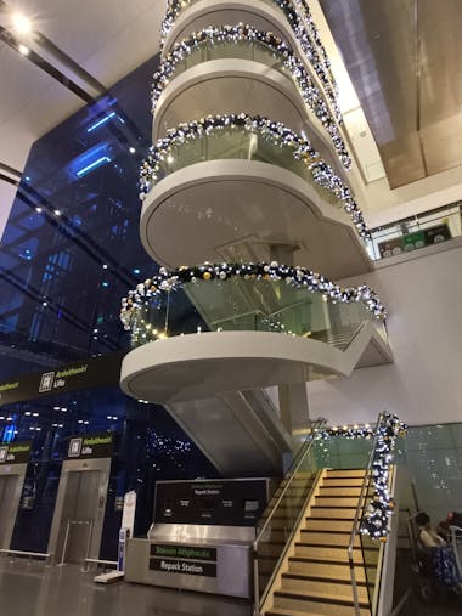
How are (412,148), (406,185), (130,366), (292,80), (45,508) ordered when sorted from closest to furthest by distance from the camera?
(130,366)
(292,80)
(45,508)
(412,148)
(406,185)

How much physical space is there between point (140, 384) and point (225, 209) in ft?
10.9

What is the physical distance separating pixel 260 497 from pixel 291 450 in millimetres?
1006

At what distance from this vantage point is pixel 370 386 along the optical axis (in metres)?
9.12

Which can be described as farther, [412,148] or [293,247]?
[412,148]

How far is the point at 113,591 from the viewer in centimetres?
649

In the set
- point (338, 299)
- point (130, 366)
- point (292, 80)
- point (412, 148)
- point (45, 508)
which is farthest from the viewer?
point (412, 148)

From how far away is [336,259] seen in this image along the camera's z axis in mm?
9381

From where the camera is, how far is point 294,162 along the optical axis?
7.00 metres

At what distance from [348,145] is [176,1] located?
28.6ft

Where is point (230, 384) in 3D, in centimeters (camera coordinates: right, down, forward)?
(0, 106, 570)

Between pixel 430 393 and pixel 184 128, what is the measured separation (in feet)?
23.2

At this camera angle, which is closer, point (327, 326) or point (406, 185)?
point (327, 326)

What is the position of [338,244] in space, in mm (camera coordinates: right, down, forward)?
(2358, -1386, 8809)

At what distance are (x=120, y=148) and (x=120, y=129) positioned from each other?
889 millimetres

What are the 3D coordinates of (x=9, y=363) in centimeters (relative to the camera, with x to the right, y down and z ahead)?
(-651, 163, 1230)

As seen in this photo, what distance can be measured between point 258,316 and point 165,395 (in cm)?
207

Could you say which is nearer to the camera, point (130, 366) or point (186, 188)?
point (130, 366)

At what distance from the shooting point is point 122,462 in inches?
346

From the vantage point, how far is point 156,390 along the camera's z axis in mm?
5858

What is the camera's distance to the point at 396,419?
24.0 ft

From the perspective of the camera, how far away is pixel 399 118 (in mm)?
11372

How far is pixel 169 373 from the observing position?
203 inches
